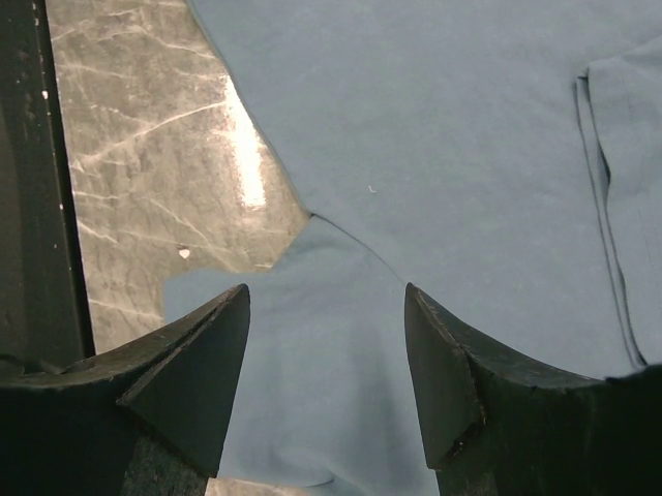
Looking at this frame, how far are the fingertips from the fabric at <417, 119>? Tell me briefly.
Approximately 6.2in.
